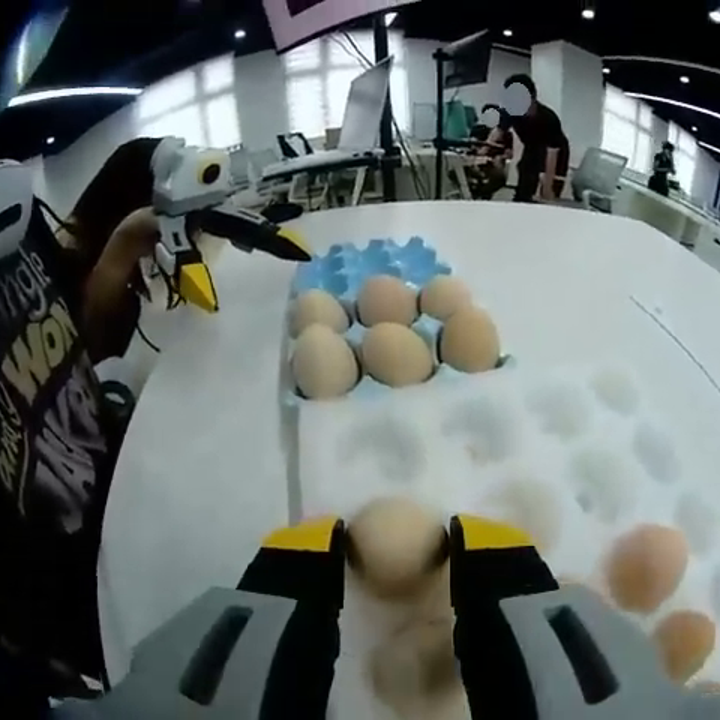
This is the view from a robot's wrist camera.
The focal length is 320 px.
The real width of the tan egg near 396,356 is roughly 4 cm.
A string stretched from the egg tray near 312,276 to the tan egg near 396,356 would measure 17 cm.
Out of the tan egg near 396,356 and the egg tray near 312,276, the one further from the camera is the egg tray.
